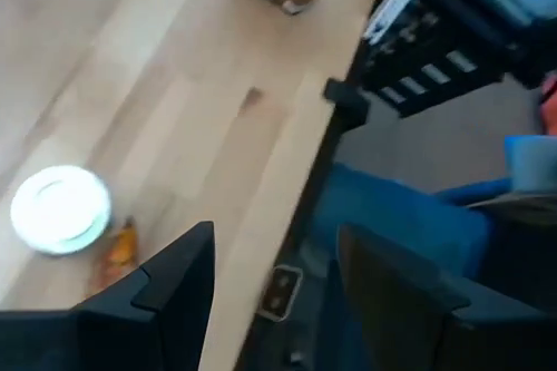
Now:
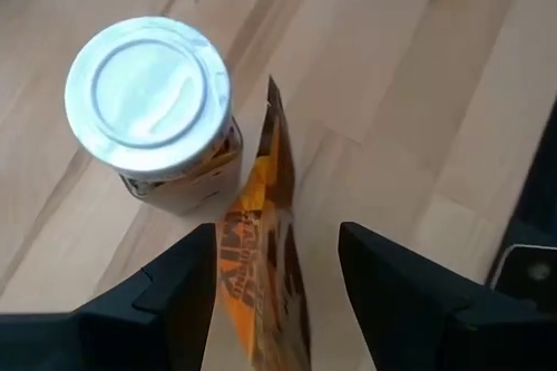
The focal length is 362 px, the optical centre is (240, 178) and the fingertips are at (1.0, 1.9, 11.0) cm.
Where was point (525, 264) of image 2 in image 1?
[278, 279]
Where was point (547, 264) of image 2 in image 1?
[288, 277]
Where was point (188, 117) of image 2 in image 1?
[87, 225]
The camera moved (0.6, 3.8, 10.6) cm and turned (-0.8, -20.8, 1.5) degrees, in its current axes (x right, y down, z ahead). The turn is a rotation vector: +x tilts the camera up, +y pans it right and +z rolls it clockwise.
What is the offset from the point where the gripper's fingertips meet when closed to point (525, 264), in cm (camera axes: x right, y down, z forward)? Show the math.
Same point in image 1: (278, 279)
Lens distortion: small
With the camera's turn undone = (278, 279) rotated by (0.8, 20.8, -1.5) degrees = (425, 282)
Shift in x = 425 - 525 = -100 px
Pixels from centre = 425 - 240 = 185 px
Depth = (focal length × move right - pixels from centre × move ahead) / shift = (362 × 0.6 - 185 × 10.6) / (-100) = (217.2 - 1961) / (-100) = -1743.8 / (-100) = 17.4 cm
Right of the camera ≈ 13.9 cm
Down from the camera ≈ 4.2 cm
From the fingertips = (right, down, depth) - fingertips = (13.9, 4.2, 17.4) - (1.0, 1.9, 11.0) = (12.9, 2.3, 6.4) cm
Between the fingers? no
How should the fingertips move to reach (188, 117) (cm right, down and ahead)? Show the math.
Same point in image 1: (87, 225)
Lens distortion: small
With the camera's turn undone = (87, 225) rotated by (0.8, 20.8, -1.5) degrees = (228, 218)
Shift in y = 218 - 117 = 101 px
Pixels from centre = 218 - 178 = 40 px
Depth = (focal length × move down - pixels from centre × move ahead) / shift = (362 × 3.8 - 40 × 10.6) / 101 = (1375.6 - 424) / 101 = 951.6 / 101 = 9.4 cm
Right of the camera = (x - centre x) × depth / focal length = (188 - 240) × 9.4 / 362 = -1.4 cm
Down from the camera = (y - centre y) × depth / focal length = (117 - 178) × 9.4 / 362 = -1.6 cm
From the fingertips = (right, down, depth) - fingertips = (-1.4, -1.6, 9.4) - (1.0, 1.9, 11.0) = (-2.4, -3.5, -1.6) cm
Between the fingers? no
